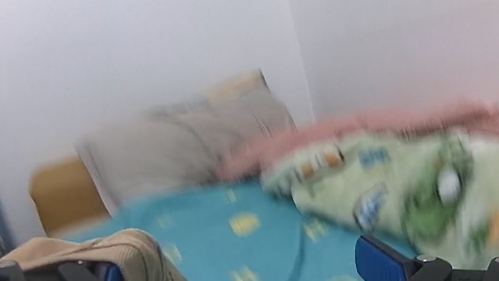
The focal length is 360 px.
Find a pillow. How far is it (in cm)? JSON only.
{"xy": [164, 150], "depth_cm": 106.9}
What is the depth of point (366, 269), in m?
0.122
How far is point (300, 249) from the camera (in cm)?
63.8
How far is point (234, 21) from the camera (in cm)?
131.2
